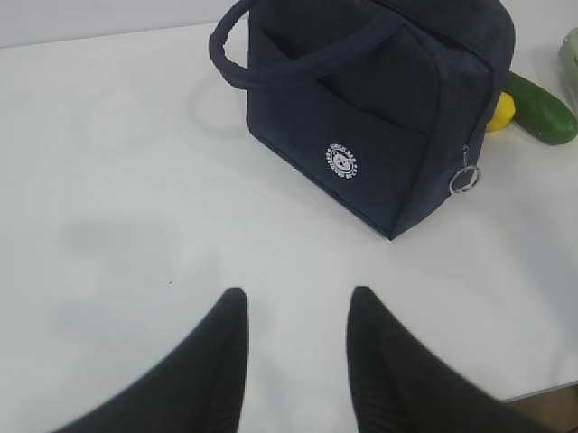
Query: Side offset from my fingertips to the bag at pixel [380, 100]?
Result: Close to 6.1 cm to the right.
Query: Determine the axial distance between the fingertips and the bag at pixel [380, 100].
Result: It's 22.5 cm.
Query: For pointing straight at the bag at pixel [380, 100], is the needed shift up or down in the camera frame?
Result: Up, toward the bag at pixel [380, 100].
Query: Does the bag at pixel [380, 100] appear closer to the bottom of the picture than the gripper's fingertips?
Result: No.
